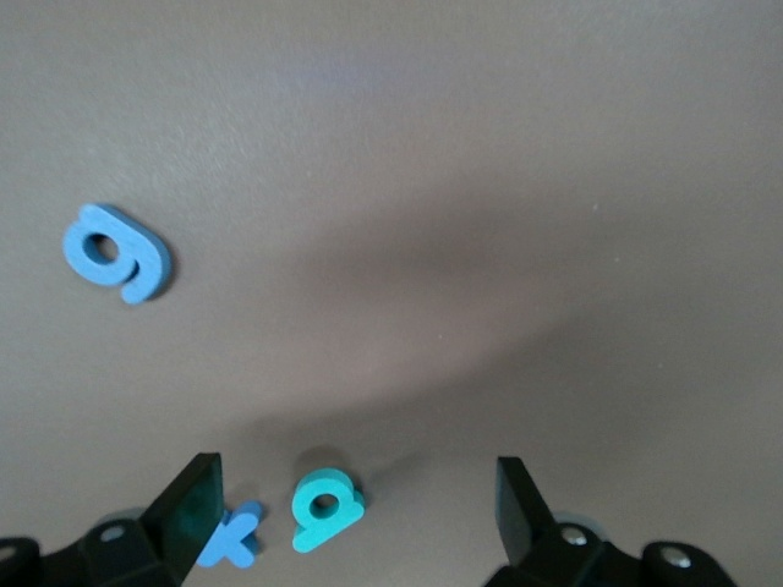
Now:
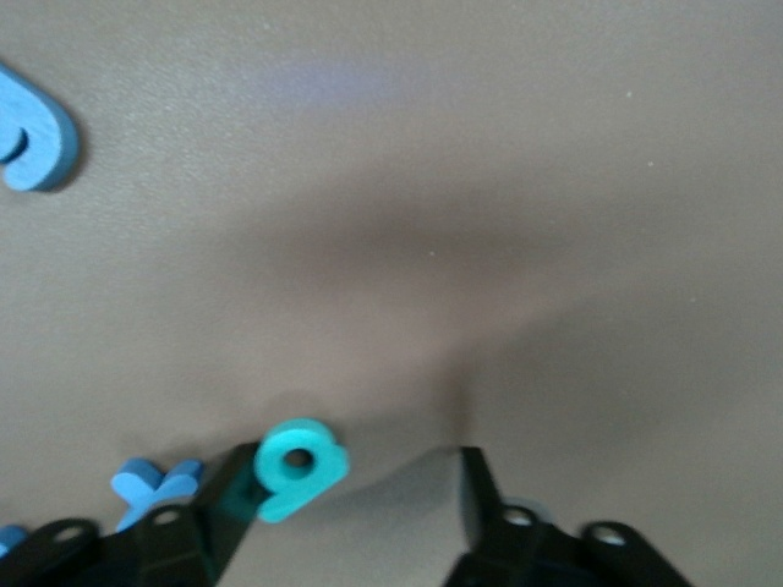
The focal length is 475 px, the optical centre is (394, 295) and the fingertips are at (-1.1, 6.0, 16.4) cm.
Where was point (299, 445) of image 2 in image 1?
[325, 491]
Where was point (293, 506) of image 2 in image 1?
[320, 539]
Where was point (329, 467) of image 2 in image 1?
[348, 509]
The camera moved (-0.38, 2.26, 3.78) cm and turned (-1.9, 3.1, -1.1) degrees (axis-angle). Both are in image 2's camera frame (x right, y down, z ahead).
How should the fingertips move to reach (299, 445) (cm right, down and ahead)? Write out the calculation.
Same point in image 1: (325, 491)
Lens distortion: small
With the camera's turn undone = (325, 491) rotated by (1.9, -3.1, 1.1) degrees = (296, 473)
Parallax in y = 473 - 445 = 28 px
Pixels from centre = 473 - 295 = 178 px
Depth = (focal length * move down - pixels from centre * move ahead) / parallax = (475 * 2.26 - 178 * 3.78) / 28 = (1073.5 - 672.84) / 28 = 400.66 / 28 = 14.3 cm
Right of the camera = (x - centre x) * depth / focal length = (299 - 394) * 14.3 / 475 = -2.9 cm
Down from the camera = (y - centre y) * depth / focal length = (445 - 295) * 14.3 / 475 = 4.5 cm
Offset = (right, down, depth) - fingertips = (-2.9, 4.5, 14.3) - (-1.1, 6.0, 16.4) = (-1.8, -1.5, -2.1) cm
Between the fingers? maybe
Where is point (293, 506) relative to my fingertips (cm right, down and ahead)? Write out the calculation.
Same point in image 1: (320, 539)
Lens distortion: small
With the camera's turn undone = (320, 539) rotated by (1.9, -3.1, 1.1) degrees = (290, 520)
Parallax in y = 520 - 506 = 14 px
Pixels from centre = 520 - 295 = 225 px
Depth = (focal length * move down - pixels from centre * move ahead) / parallax = (475 * 2.26 - 225 * 3.78) / 14 = (1073.5 - 850.5) / 14 = 223 / 14 = 15.9 cm
Right of the camera = (x - centre x) * depth / focal length = (293 - 394) * 15.9 / 475 = -3.4 cm
Down from the camera = (y - centre y) * depth / focal length = (506 - 295) * 15.9 / 475 = 7.1 cm
Offset = (right, down, depth) - fingertips = (-3.4, 7.1, 15.9) - (-1.1, 6.0, 16.4) = (-2.3, 1.1, -0.5) cm
Between the fingers? maybe
